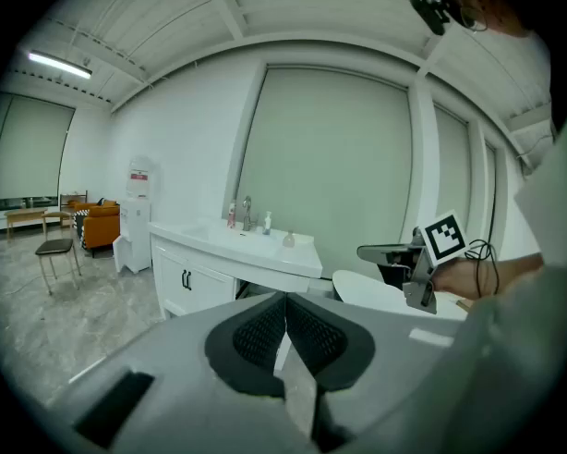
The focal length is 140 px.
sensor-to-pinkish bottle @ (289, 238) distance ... 0.874 m
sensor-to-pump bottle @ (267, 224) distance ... 0.987 m
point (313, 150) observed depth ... 1.099 m
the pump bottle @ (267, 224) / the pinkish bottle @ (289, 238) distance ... 0.210 m
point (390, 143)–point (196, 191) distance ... 1.838 m
